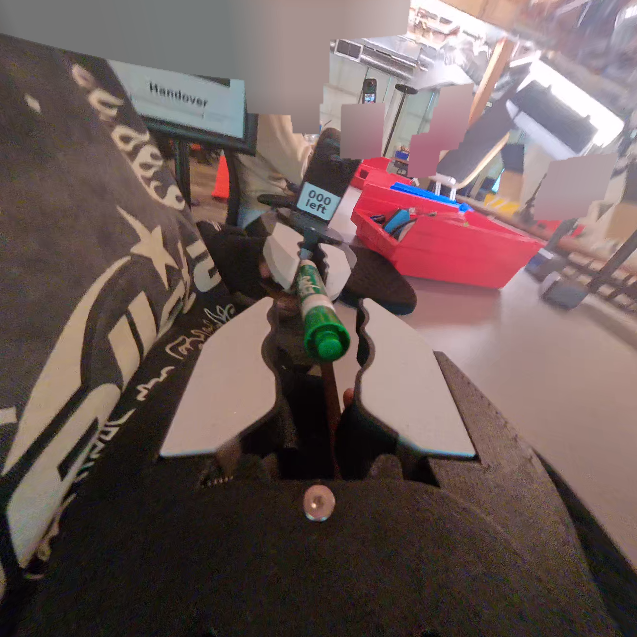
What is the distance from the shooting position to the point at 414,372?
8.4 cm

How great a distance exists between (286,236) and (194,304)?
117 millimetres

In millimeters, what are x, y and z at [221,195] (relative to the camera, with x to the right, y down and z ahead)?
(-1062, -1354, 2936)

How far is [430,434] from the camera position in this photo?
0.066 metres

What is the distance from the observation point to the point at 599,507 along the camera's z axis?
0.625 ft

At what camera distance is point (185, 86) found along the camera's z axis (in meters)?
0.416

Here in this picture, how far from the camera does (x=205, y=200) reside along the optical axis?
2.917 metres

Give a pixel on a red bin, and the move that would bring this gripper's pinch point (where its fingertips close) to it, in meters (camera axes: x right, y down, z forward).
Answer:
(448, 248), offset (0.210, -0.106, 0.289)

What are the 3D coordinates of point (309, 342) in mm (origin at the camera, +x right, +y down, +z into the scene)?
(-4, 9, 107)

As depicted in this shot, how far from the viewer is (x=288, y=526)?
0.153ft

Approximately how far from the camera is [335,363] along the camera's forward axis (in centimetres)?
24.0

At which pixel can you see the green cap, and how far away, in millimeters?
[325, 339], 102 millimeters

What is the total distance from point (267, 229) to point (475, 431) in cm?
19.1

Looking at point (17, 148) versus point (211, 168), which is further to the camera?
point (211, 168)

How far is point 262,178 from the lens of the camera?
99.2 centimetres

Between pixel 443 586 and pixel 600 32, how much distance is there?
20.193ft

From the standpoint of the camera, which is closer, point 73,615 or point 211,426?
point 73,615

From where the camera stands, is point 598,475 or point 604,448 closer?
point 598,475

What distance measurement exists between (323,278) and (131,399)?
0.144 m
